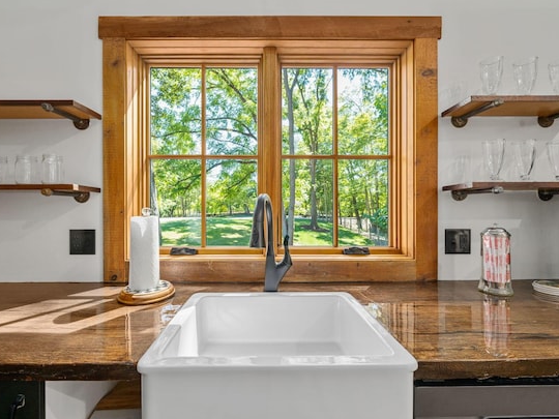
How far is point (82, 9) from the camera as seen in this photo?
1.54 m

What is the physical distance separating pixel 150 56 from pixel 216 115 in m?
0.42

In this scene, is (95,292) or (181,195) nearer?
(95,292)

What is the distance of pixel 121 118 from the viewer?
1.54 metres

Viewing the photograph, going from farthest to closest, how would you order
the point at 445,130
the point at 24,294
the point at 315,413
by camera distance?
the point at 445,130
the point at 24,294
the point at 315,413

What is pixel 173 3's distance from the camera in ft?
5.08

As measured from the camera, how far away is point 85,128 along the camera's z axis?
1533 millimetres

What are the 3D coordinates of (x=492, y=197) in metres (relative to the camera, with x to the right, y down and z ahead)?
(0.93, -0.05, 1.61)

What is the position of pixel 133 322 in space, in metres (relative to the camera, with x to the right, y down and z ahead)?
(-0.44, 0.34, 1.06)

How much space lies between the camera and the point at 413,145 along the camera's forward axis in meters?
1.60

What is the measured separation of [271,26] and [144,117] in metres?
0.72

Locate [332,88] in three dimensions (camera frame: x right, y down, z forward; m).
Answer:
(0.26, -0.59, 1.75)

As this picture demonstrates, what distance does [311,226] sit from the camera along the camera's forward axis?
175 cm

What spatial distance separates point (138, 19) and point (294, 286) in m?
1.33

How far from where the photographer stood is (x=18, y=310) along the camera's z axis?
1.15m

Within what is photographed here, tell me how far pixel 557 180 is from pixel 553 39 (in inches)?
25.3

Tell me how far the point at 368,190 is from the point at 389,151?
0.22 meters

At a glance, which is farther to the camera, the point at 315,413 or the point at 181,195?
the point at 181,195

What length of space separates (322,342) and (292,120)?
1.02 meters

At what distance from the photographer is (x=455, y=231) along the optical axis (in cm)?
160

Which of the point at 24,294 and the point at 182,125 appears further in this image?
the point at 182,125

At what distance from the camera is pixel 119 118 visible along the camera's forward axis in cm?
154

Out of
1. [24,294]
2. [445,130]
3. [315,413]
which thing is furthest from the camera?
[445,130]
